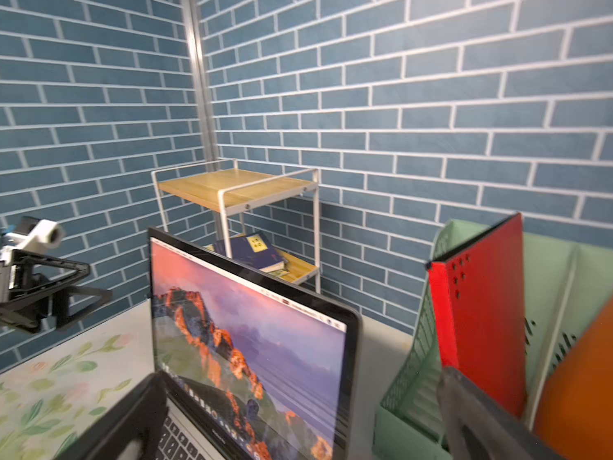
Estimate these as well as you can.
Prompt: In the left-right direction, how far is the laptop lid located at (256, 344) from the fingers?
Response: Left 0.039 m.

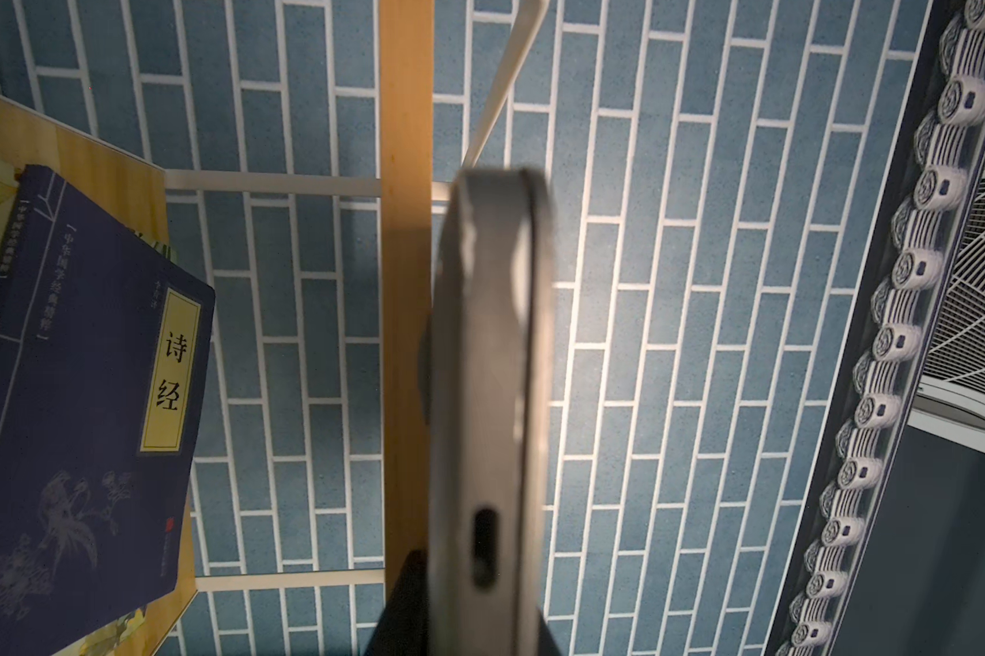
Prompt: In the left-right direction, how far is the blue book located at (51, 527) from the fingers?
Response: Left 0.172 m.

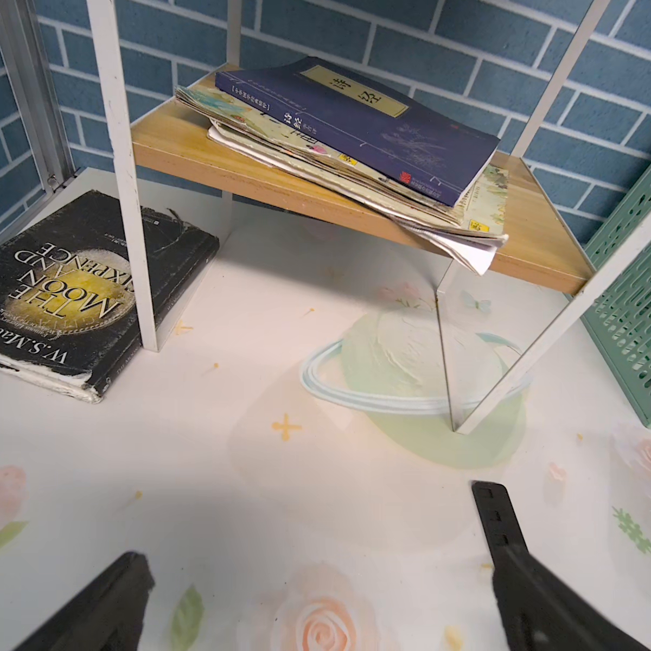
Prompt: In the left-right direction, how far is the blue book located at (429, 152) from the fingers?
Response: Right 0.071 m.

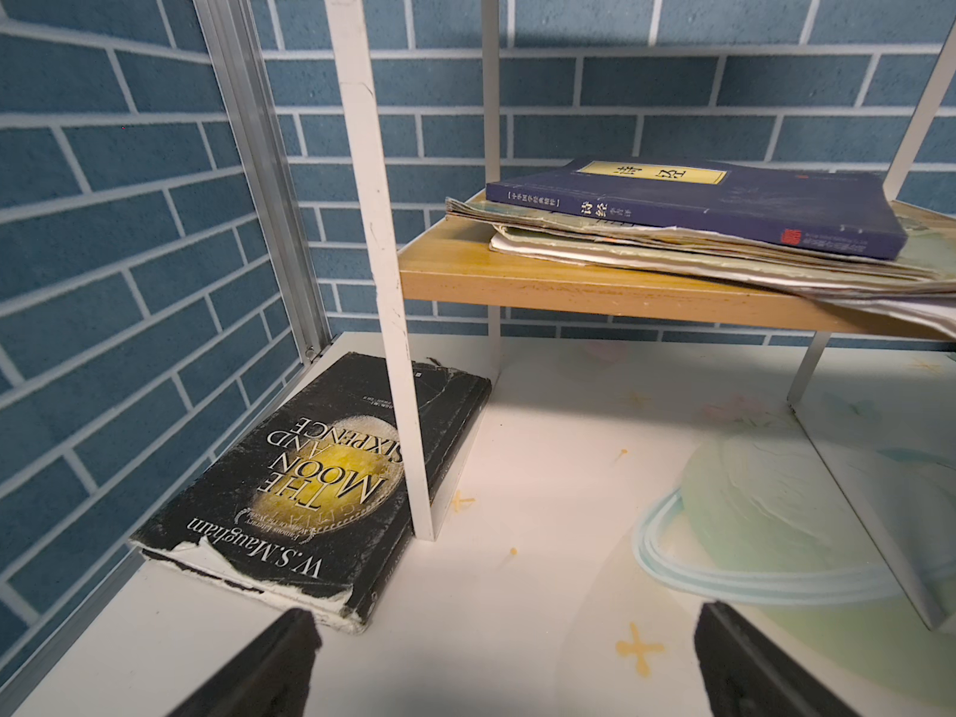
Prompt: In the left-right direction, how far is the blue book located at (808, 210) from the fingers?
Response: Right 0.125 m.

